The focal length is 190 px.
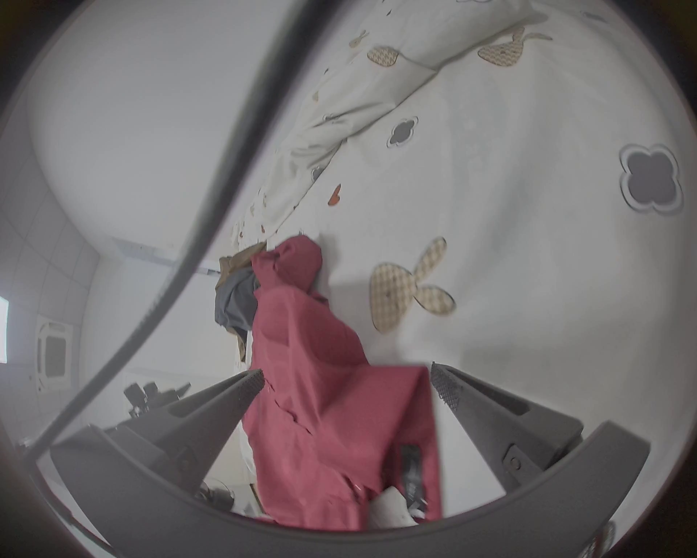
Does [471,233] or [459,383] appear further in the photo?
[471,233]

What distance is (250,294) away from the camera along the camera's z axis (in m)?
0.613

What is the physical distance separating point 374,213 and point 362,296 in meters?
0.088

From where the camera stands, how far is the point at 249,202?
114.1cm

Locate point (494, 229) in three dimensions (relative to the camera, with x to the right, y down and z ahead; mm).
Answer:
(85, -29, 90)

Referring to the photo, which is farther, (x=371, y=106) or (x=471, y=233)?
(x=371, y=106)

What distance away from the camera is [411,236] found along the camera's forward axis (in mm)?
144

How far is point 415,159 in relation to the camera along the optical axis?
15.4cm

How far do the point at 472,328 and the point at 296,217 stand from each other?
1.478ft

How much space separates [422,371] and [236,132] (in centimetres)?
111.9

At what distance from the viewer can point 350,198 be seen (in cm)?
24.1

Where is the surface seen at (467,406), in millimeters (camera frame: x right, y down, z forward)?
(47, 50, 58)

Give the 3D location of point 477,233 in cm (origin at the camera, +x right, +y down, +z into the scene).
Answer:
(7.9, -2.8, 9.9)

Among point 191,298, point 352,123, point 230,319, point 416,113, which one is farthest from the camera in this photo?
point 191,298

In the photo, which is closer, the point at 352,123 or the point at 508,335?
the point at 508,335

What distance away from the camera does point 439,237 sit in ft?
0.403

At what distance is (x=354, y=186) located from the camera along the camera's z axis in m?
0.239

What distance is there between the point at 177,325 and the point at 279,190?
287.2cm

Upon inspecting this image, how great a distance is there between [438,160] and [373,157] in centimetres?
10.7

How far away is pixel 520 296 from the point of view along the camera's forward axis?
0.073m

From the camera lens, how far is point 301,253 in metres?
0.252

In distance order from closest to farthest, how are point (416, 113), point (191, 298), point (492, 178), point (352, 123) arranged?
point (492, 178), point (416, 113), point (352, 123), point (191, 298)

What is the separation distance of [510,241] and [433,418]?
0.113 metres
